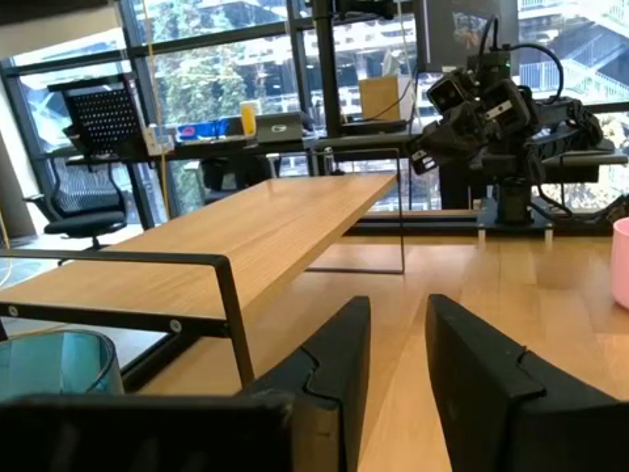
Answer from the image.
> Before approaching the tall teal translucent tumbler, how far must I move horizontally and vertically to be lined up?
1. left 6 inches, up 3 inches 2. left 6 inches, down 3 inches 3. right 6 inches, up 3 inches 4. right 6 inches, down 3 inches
2. left 6 inches, down 3 inches
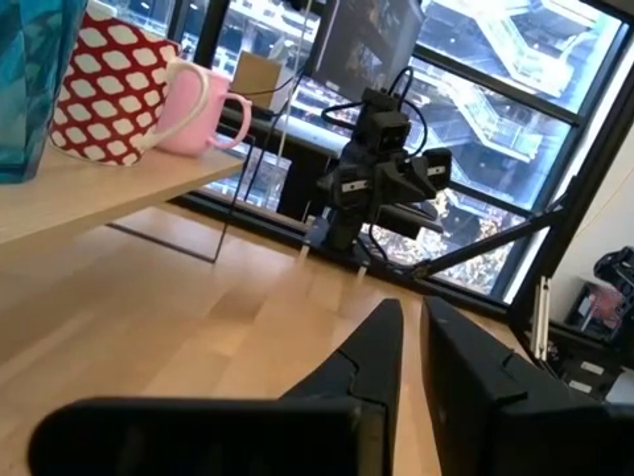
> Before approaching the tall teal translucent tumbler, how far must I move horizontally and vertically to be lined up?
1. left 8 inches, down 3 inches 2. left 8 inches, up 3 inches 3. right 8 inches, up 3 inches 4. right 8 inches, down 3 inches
2. left 8 inches, up 3 inches
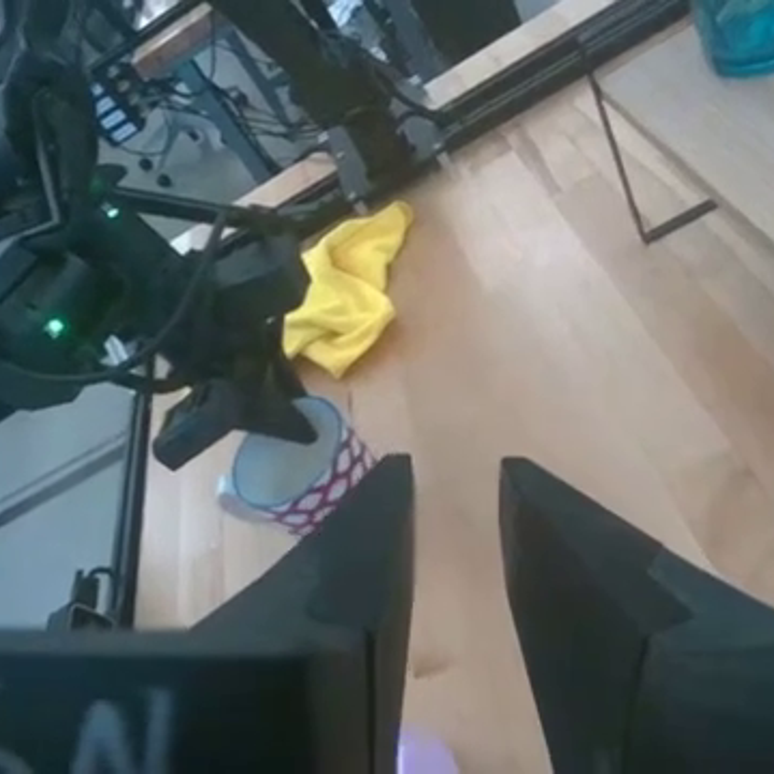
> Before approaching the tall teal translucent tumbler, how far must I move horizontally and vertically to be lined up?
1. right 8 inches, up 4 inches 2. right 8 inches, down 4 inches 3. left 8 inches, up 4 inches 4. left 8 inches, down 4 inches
1. right 8 inches, up 4 inches
